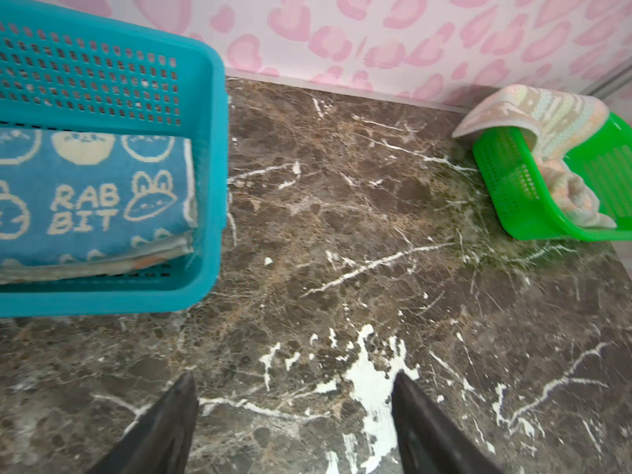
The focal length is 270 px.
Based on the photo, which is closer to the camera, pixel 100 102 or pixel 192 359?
pixel 192 359

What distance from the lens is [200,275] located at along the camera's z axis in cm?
19.2

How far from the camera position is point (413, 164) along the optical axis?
48.5cm

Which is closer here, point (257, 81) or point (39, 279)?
point (39, 279)

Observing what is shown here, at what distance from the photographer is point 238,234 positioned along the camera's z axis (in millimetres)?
324

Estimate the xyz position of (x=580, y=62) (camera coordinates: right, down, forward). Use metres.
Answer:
(0.537, -0.334, 0.599)

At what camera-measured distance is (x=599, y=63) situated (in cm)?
61.3

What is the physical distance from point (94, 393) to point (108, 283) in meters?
0.093

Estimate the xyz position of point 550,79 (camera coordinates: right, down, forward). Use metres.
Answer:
(0.498, -0.317, 0.621)

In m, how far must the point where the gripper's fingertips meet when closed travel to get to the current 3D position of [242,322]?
0.214

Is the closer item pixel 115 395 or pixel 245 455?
pixel 115 395

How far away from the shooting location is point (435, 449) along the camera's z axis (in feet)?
0.227

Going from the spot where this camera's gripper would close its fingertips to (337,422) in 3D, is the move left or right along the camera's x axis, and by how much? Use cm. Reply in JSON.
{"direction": "right", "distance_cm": 3.2}

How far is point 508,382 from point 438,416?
421 millimetres

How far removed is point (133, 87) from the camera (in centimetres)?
28.1

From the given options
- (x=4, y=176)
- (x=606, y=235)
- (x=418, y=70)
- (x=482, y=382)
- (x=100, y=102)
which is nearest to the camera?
(x=4, y=176)

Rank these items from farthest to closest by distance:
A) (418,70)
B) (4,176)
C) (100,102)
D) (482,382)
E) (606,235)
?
(418,70)
(606,235)
(482,382)
(100,102)
(4,176)

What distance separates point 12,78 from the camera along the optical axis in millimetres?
248

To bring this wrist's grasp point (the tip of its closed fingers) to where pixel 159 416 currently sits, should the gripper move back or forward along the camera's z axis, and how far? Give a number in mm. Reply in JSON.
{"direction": "back", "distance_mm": 24}

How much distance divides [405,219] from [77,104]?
45.7 centimetres

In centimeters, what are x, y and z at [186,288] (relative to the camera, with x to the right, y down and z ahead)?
(-9.6, 3.5, 18.6)

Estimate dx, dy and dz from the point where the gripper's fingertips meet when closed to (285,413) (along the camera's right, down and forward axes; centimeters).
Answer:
(-2.4, 12.2, 18.2)

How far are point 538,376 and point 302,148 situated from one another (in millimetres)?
465

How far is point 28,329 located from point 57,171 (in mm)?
139

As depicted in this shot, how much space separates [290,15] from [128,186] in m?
0.329

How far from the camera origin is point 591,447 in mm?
407

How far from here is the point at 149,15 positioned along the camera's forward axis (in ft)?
1.128
